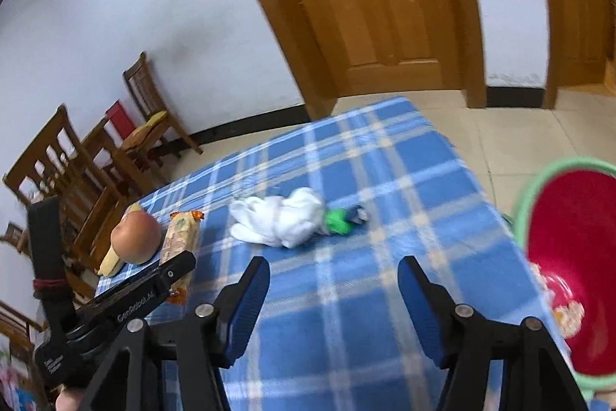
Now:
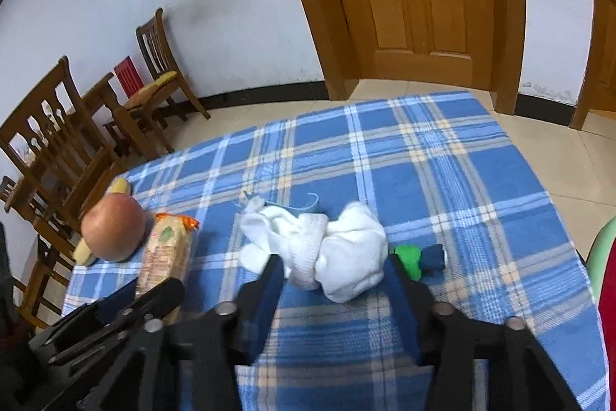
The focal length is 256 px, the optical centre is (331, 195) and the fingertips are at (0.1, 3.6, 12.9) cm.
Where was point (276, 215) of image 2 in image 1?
[252, 201]
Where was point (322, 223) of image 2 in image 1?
[278, 200]
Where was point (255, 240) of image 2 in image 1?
[240, 220]
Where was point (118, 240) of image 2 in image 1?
[141, 245]
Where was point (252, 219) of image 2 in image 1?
[236, 204]
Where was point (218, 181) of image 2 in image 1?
[215, 194]
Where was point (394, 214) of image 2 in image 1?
[334, 193]
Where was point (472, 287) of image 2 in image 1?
[389, 232]
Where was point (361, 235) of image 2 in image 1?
[303, 204]
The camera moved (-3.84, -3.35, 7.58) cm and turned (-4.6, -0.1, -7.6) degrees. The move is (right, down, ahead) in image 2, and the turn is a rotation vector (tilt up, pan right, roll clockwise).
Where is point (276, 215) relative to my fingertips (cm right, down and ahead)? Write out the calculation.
In image 1: (252, 201)
Lens distortion: small
Corrected for the turn = (252, 201) rotated by (4.6, 0.1, 7.6) degrees = (254, 170)
Parallax in y = 170 - 215 = -45 px
Pixels from centre = 170 - 195 = -25 px
Depth = (focal length * move down - pixels from centre * move ahead) / parallax = (256 * (-3.35) - (-25) * 7.58) / (-45) = (-857.6 - (-189.5)) / (-45) = -668.1 / (-45) = 14.8 cm
Right of the camera = (x - centre x) * depth / focal length = (276 - 331) * 14.8 / 256 = -3.2 cm
Down from the camera = (y - centre y) * depth / focal length = (215 - 195) * 14.8 / 256 = 1.2 cm
From the fingertips = (right, down, depth) - fingertips = (-3.2, 1.2, 14.8) - (0.1, 3.6, 12.9) = (-3.3, -2.4, 1.9) cm
If I closed now, would that point be between the fingertips? no
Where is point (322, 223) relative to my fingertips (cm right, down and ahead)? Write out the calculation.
In image 1: (278, 200)
Lens distortion: small
Corrected for the turn = (278, 200) rotated by (4.6, 0.1, 7.6) degrees = (279, 172)
Parallax in y = 172 - 223 = -51 px
Pixels from centre = 172 - 195 = -23 px
Depth = (focal length * move down - pixels from centre * move ahead) / parallax = (256 * (-3.35) - (-23) * 7.58) / (-51) = (-857.6 - (-174.34)) / (-51) = -683.26 / (-51) = 13.4 cm
Right of the camera = (x - centre x) * depth / focal length = (322 - 331) * 13.4 / 256 = -0.5 cm
Down from the camera = (y - centre y) * depth / focal length = (223 - 195) * 13.4 / 256 = 1.5 cm
From the fingertips = (right, down, depth) - fingertips = (-0.5, 1.5, 13.4) - (0.1, 3.6, 12.9) = (-0.6, -2.1, 0.5) cm
If I closed now, would that point be between the fingertips? no
